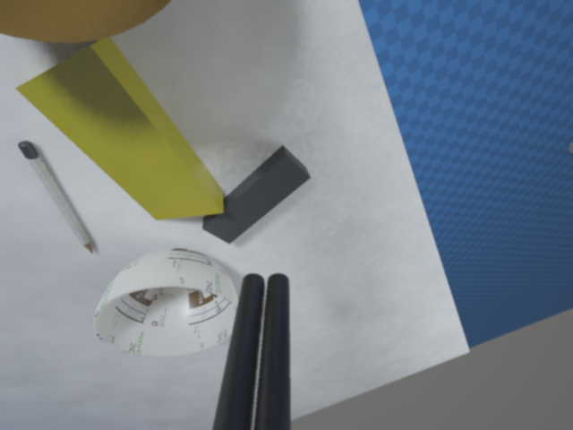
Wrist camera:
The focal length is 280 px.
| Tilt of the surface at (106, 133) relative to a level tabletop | 25 deg |
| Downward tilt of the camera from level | 48 deg |
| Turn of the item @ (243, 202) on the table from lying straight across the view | 41 deg |
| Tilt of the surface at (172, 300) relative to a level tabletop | 49 deg |
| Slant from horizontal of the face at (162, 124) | 90 deg |
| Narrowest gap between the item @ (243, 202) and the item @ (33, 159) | 9.2 centimetres |
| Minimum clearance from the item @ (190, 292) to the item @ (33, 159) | 2.9 centimetres |
